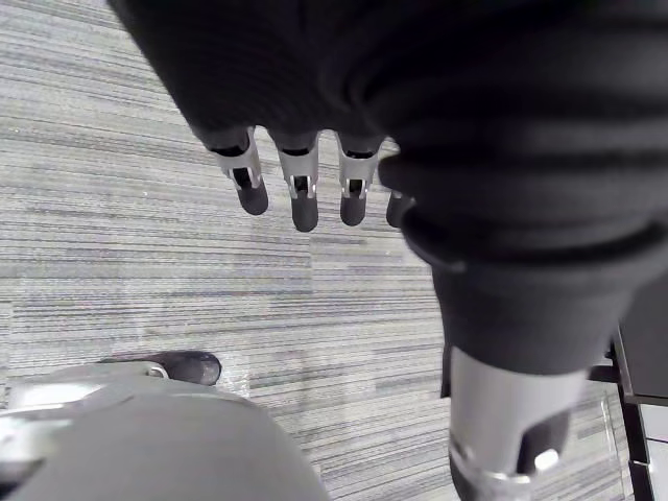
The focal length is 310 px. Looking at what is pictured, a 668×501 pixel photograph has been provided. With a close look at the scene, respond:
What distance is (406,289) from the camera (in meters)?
0.691

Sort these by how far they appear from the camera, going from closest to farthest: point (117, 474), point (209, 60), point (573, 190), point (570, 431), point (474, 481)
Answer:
1. point (573, 190)
2. point (209, 60)
3. point (474, 481)
4. point (117, 474)
5. point (570, 431)

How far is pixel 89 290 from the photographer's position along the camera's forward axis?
0.467 meters

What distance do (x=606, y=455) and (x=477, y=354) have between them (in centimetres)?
123.4

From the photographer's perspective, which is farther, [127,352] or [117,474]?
[127,352]

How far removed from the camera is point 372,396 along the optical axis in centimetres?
61.5

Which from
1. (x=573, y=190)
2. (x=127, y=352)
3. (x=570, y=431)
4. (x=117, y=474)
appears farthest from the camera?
(x=570, y=431)

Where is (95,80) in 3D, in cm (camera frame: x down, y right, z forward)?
(-29.1, -39.9, 50.8)

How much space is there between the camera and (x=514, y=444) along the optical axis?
0.275 feet

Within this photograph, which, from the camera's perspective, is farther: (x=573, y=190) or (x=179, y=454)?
(x=179, y=454)

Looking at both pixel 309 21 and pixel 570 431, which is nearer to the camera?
pixel 309 21

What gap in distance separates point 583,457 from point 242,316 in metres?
0.993

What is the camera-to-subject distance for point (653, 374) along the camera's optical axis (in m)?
0.599

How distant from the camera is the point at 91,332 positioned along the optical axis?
0.459 metres

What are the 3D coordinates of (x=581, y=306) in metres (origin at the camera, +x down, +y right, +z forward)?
(0.009, 0.046, 0.061)

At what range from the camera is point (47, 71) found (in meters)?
0.483

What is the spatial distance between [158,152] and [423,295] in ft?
1.906

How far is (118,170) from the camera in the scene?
0.502 m

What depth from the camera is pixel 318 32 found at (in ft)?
0.203

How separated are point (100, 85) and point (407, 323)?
2.289ft

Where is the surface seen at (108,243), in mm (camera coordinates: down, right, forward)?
(-26, -359, 484)

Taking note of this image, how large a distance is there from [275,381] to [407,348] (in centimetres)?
28.5

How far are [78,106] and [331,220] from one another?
447mm
